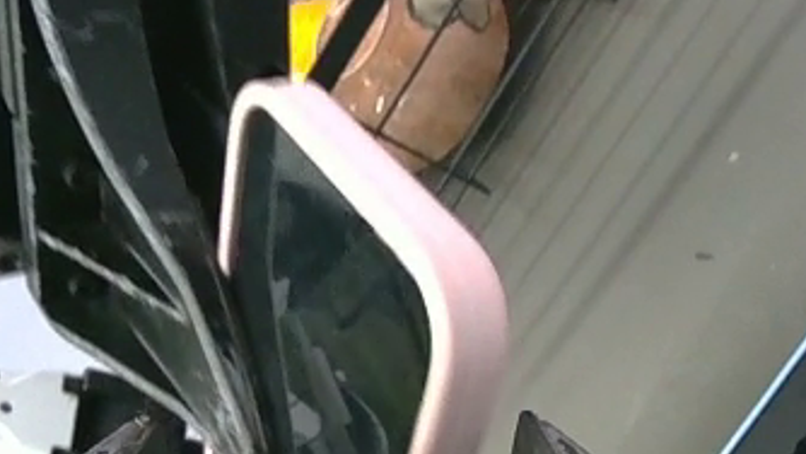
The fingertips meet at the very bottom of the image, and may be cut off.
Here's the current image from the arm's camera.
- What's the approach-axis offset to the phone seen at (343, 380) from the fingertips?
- The axial distance from the jaws to the phone seen at (343, 380) is 1 centimeter.
